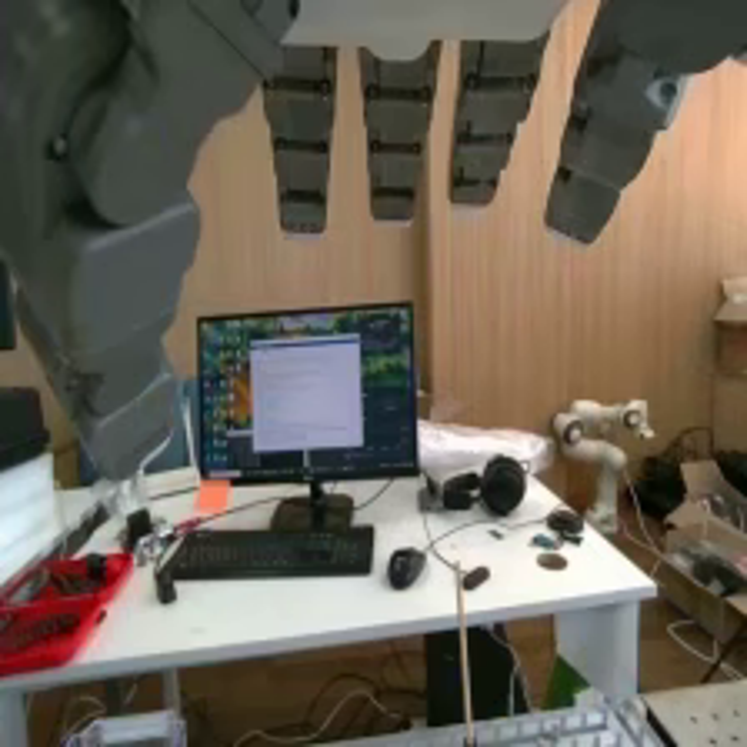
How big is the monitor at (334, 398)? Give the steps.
Physical size ≈ 53.0 cm
Edge pixels: (202, 404), (415, 395)
Size in the image = √((415 − 202)² + (404 − 395)²) = 213 px
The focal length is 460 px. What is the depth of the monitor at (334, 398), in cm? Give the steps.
Distance from the camera = focal length × physical size / size in the image = 460 × 53.0 / 213 = 114.5 cm
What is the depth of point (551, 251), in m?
2.77
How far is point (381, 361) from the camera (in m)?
1.12
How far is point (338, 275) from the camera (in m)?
2.80
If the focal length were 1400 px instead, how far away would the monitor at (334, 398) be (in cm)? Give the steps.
Distance from the camera = focal length × physical size / size in the image = 1400 × 53.0 / 213 = 348.4 cm
